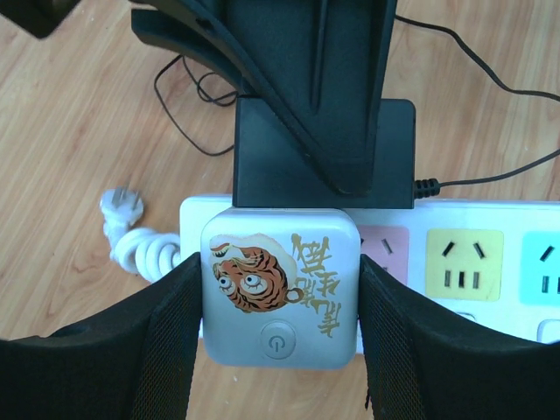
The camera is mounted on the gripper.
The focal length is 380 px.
Operator: How much distance separates the camera from the point at 255,29, in millimeters? Reply in plain English.
Robot: 127 millimeters.
Operator: How far is the point at 81,193 from me, looking through this camera, in millimeters? Reply in plain English.
Robot: Somewhere near 329 millimeters.
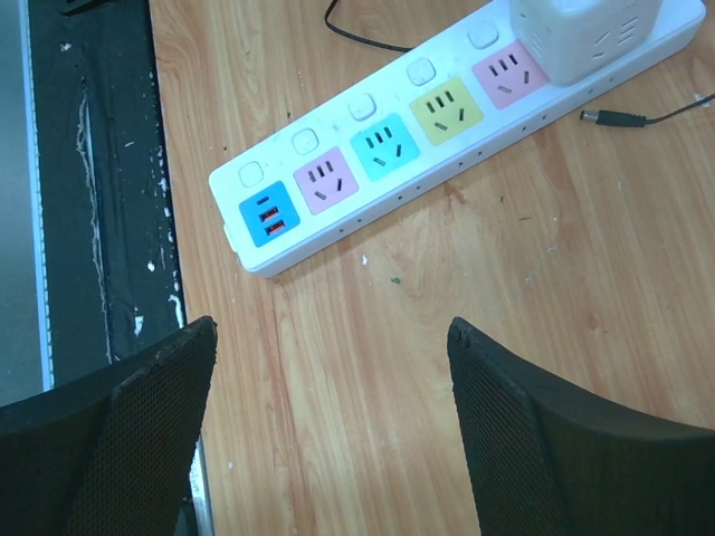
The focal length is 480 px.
Operator: How much distance separates the camera from the point at 67,472, in millimeters? Reply in plain English.
Robot: 71 millimeters.
Operator: How far is the point at 211,128 from me, looking through this camera, in millimeters? Reply in plain English.
Robot: Somewhere near 364 millimeters.
